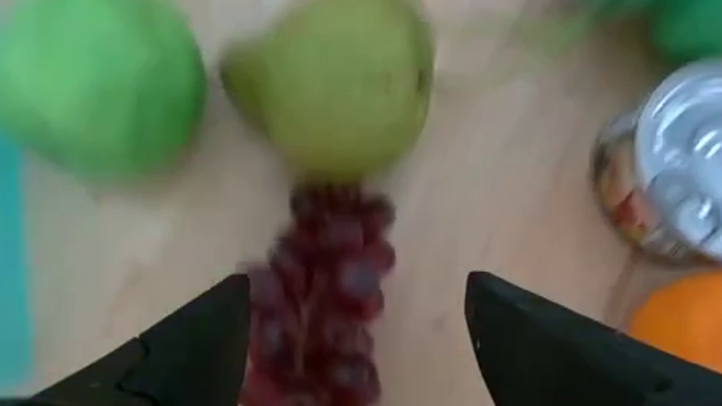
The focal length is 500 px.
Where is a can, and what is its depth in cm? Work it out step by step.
Location: (693, 162)
Edge pixels: (693, 64), (693, 261)
Size in pixels = 261 - 64 = 197 px
Physical size ≈ 8.4 cm
Distance = focal length · physical size / size in pixels = 500 · 8.4 / 197 = 21.3 cm
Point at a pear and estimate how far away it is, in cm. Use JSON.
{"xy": [327, 78], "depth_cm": 15.9}
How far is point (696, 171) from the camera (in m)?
0.199
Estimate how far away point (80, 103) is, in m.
0.163
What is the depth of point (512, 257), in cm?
22.5
